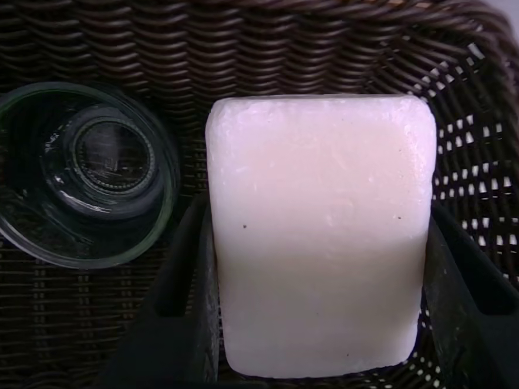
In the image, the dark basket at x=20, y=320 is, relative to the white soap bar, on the left.
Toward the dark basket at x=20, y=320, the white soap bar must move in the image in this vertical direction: down.
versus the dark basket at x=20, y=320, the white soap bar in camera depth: closer
